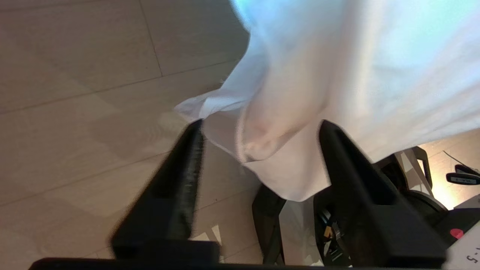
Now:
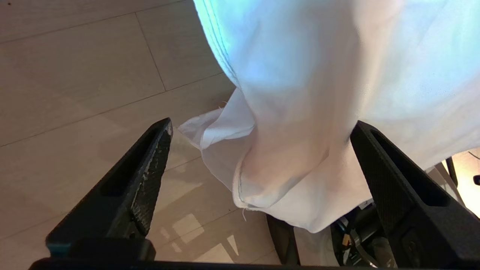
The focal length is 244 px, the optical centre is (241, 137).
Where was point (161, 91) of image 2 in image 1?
[157, 76]
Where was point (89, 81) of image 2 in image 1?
[86, 59]
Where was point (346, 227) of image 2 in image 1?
[328, 220]
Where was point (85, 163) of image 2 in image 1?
[75, 140]
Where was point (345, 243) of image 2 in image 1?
[326, 235]
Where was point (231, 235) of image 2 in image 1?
[216, 225]
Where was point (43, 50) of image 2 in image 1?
[42, 23]
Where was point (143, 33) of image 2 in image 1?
[145, 17]
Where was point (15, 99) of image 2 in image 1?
[9, 69]
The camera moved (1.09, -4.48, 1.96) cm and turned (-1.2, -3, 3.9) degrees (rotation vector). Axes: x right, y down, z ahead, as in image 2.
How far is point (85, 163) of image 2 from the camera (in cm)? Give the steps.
In image 1: (75, 140)
Lens distortion: small
With the camera's turn undone = (75, 140) rotated by (1.2, 3, -3.9) degrees = (94, 145)
Parallax in y = 145 - 163 = -18 px
Pixels from centre = 145 - 137 = 8 px
Depth = (focal length · move down - pixels from centre · move ahead) / parallax = (244 · (-4.48) - 8 · 1.96) / (-18) = (-1093.12 - 15.68) / (-18) = -1108.8 / (-18) = 61.6 cm
